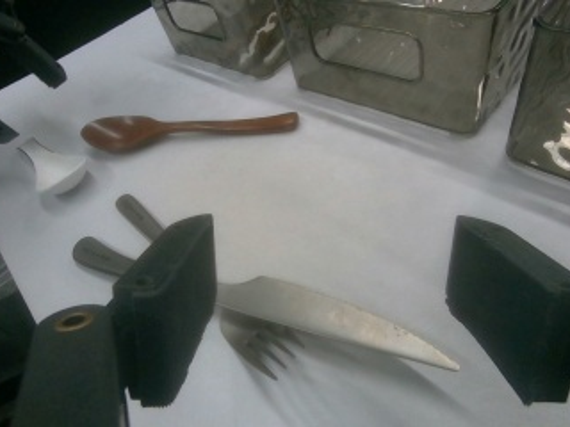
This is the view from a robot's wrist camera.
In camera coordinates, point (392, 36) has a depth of 0.220 meters.
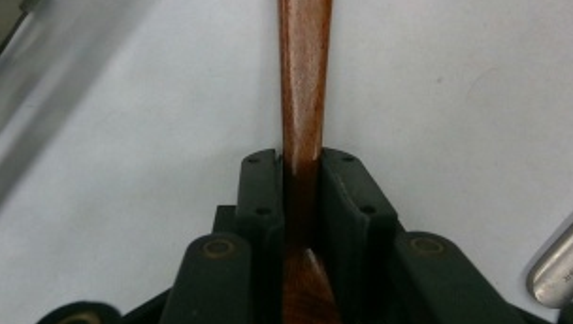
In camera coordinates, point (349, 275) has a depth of 0.076 meters.
